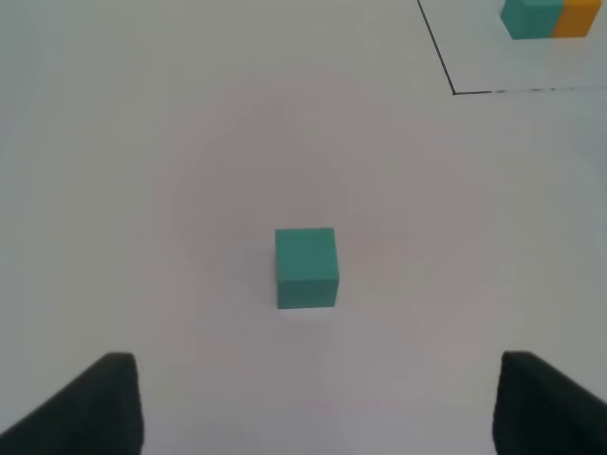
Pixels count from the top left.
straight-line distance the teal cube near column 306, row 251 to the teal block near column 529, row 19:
13.2 in
